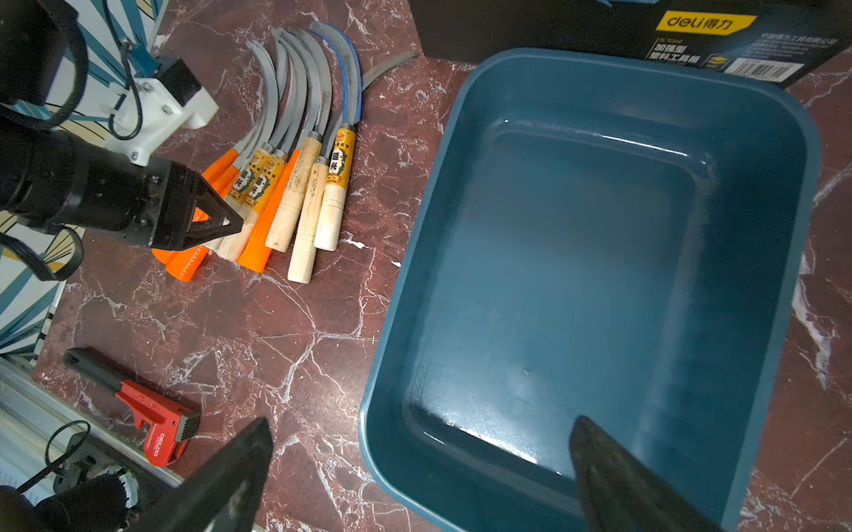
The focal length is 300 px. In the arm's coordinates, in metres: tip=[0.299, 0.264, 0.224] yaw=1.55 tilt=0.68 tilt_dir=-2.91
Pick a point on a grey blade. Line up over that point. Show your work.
Grey blade: at (321, 60)
Where the gripper would land: (461, 360)
Error right in the image ≈ -0.169 m
Error up in the image ≈ 0.336 m
Image right, in the arm's axes = (cos(yaw), sin(yaw)) = (cos(1.55), sin(1.55)) = (0.021, 1.000)
Image up, in the arm's axes = (-sin(yaw), cos(yaw)) = (-1.000, 0.021)
Move = error right * image right + error up * image up = -0.169 * (0.021, 1.000) + 0.336 * (-1.000, 0.021) = (-0.340, -0.162) m
New position = tip + move = (0.299, 0.264) + (-0.340, -0.162) = (-0.041, 0.102) m
Length of the move = sqrt((-0.340)^2 + (-0.162)^2) = 0.377 m
Lined up to begin with (within 0.02 m)? 0.377 >= 0.02, so no
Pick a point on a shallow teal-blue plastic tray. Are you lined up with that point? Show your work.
Shallow teal-blue plastic tray: at (596, 283)
Where the gripper would land: (461, 360)
Error right in the image ≈ 0.125 m
Error up in the image ≈ 0.068 m
Image right, in the arm's axes = (cos(yaw), sin(yaw)) = (cos(1.55), sin(1.55)) = (0.021, 1.000)
Image up, in the arm's axes = (-sin(yaw), cos(yaw)) = (-1.000, 0.021)
Move = error right * image right + error up * image up = 0.125 * (0.021, 1.000) + 0.068 * (-1.000, 0.021) = (-0.065, 0.126) m
New position = tip + move = (0.299, 0.264) + (-0.065, 0.126) = (0.234, 0.390) m
Length of the move = sqrt((-0.065)^2 + 0.126^2) = 0.142 m
Lined up (within 0.02 m)? 0.142 >= 0.02, so no
